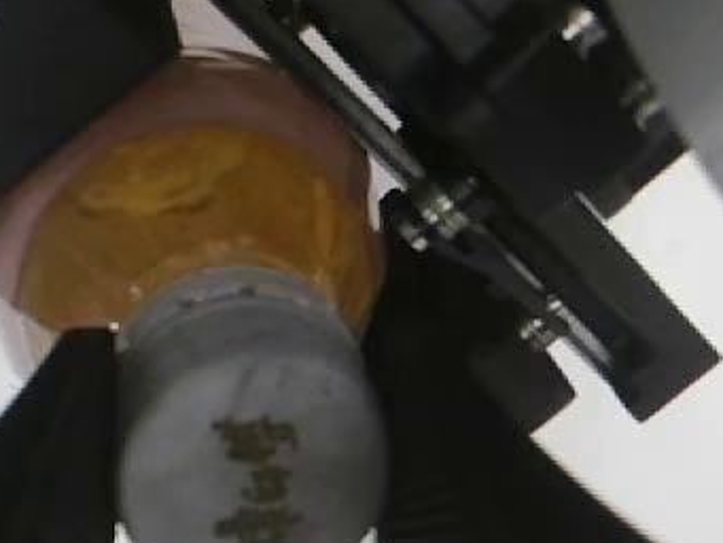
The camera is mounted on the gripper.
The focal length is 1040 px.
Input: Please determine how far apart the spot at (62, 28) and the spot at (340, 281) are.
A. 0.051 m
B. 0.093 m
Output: A
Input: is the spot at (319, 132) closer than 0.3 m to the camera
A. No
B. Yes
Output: B
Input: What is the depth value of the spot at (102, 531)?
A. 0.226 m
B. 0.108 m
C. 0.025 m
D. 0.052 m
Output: B
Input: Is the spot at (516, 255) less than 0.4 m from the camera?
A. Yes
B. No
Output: A
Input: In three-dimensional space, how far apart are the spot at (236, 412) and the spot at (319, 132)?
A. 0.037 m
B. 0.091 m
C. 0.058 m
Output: C
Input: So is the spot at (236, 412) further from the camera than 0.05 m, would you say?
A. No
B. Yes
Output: B
